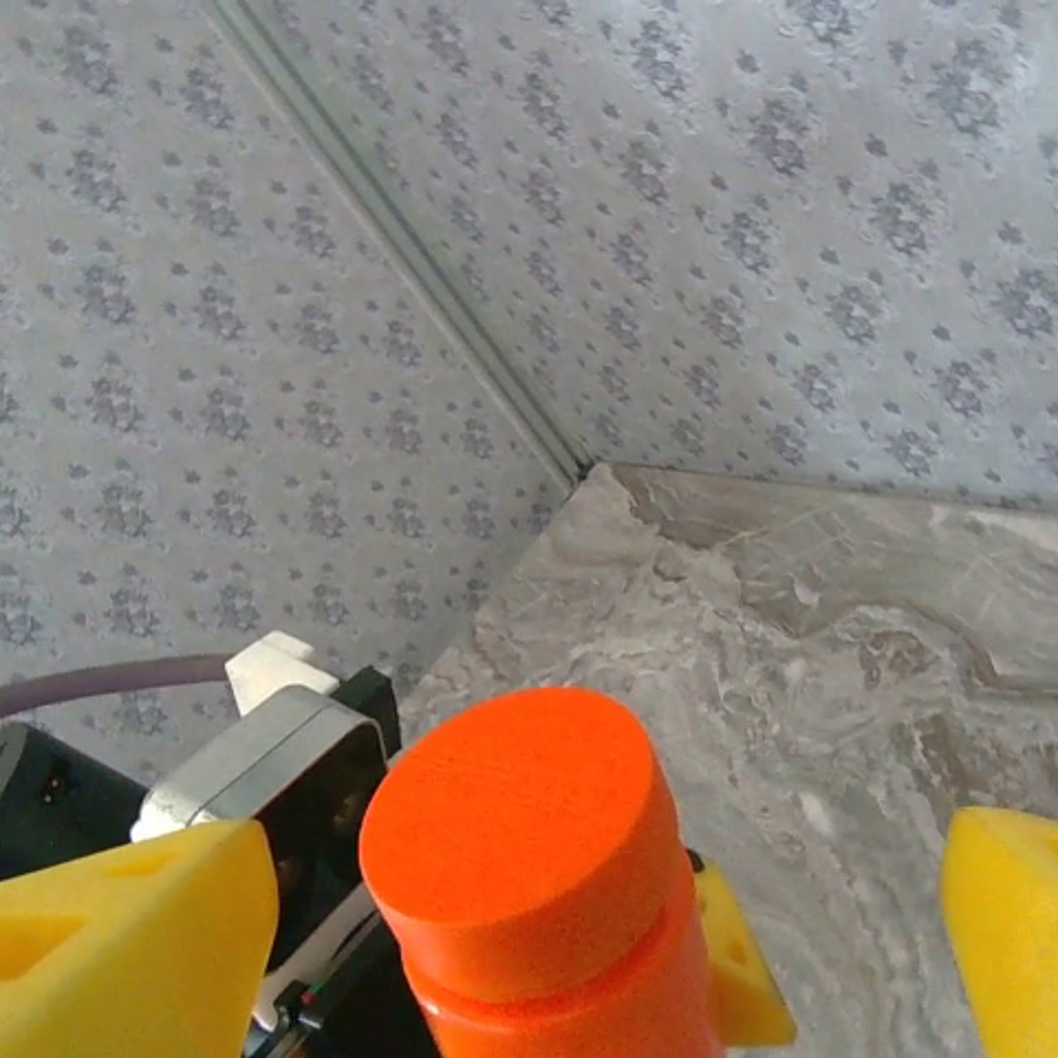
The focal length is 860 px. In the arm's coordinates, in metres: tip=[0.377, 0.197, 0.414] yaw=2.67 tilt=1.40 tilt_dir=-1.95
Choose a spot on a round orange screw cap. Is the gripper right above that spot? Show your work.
Round orange screw cap: at (519, 827)
Going straight down, the gripper lands: below the picture
Gap right in the picture ≈ -0.027 m
Gap up in the picture ≈ 0.026 m
Picture right, in the arm's axes = (cos(yaw), sin(yaw)) = (cos(2.67), sin(2.67)) = (-0.891, 0.454)
Picture up, in the arm's axes = (-sin(yaw), cos(yaw)) = (-0.454, -0.891)
Move = gap right × picture right + gap up × picture up = -0.027 × (-0.891, 0.454) + 0.026 × (-0.454, -0.891) = (0.012, -0.035) m
Goal = tip + move = (0.377, 0.197) + (0.012, -0.035) = (0.389, 0.162) m
Distance to move = √(0.012² + (-0.035)²) = 0.037 m
Lined up (within 0.02 m)? 0.037 ≥ 0.02, so no
